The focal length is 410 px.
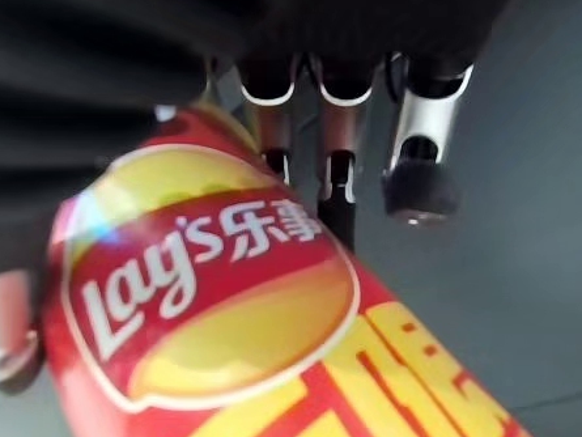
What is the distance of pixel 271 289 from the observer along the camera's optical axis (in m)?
0.073

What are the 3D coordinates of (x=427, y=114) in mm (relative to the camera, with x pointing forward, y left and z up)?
(115, -37, 28)

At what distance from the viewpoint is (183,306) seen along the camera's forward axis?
0.238 ft

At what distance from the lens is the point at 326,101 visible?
0.134 metres

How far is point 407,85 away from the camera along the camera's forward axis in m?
0.113

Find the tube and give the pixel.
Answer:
(285, 369)

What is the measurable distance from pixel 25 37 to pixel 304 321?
0.172 ft

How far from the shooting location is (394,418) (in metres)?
0.059

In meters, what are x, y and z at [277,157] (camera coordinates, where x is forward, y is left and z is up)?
(0.161, 0.005, 0.023)

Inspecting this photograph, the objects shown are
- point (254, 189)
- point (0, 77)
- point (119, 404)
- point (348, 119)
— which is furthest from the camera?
point (348, 119)

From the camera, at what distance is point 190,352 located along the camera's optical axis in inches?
2.65

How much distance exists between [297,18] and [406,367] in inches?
2.37

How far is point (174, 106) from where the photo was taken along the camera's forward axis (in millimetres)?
67

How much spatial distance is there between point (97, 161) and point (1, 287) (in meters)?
0.030

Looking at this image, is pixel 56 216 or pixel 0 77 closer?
pixel 0 77

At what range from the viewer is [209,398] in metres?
0.063

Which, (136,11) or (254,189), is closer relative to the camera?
(136,11)
